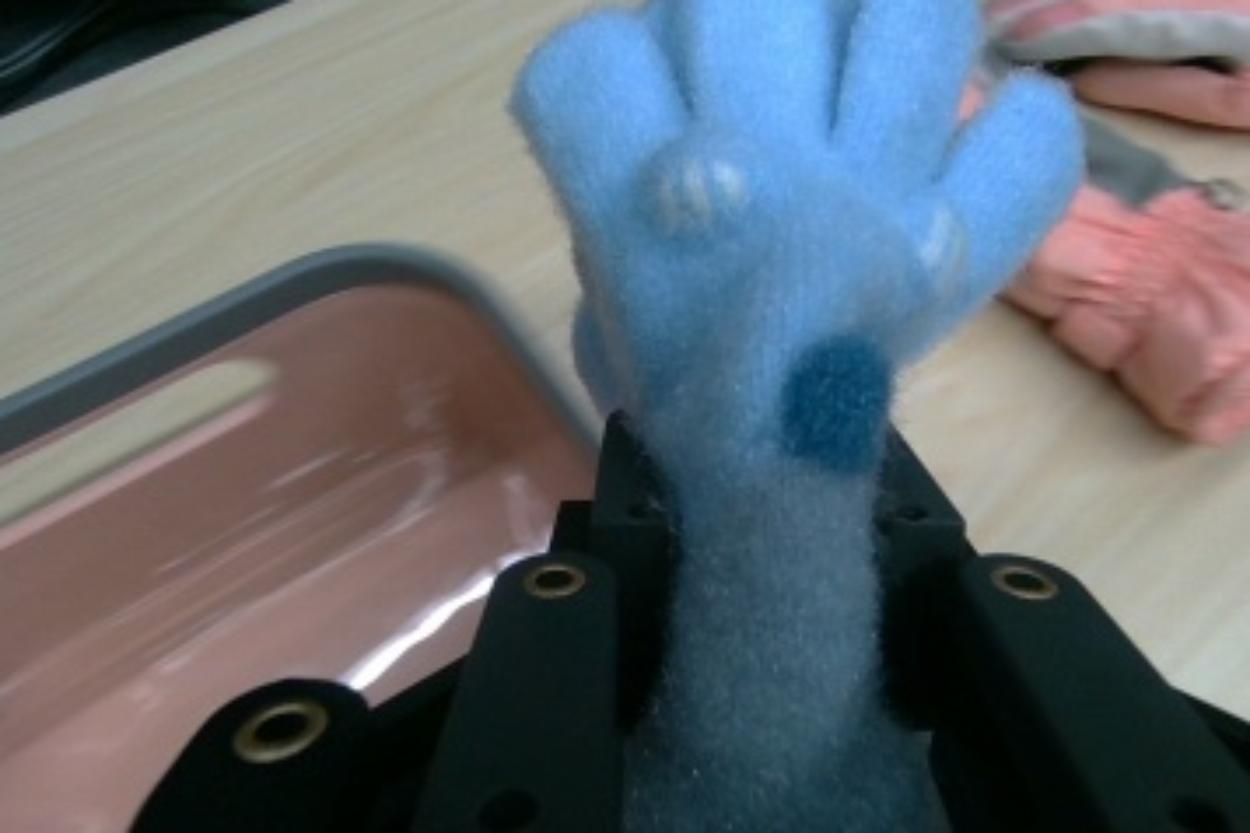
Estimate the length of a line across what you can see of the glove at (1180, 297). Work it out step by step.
Real size: about 7.5 cm
Endpoints: (1132, 393), (1228, 202)
Size in the image = sqrt((1228 - 1132)^2 + (393 - 202)^2) = 214 px
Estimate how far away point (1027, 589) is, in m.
0.073
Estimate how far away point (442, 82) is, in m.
0.335
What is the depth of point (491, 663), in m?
0.061
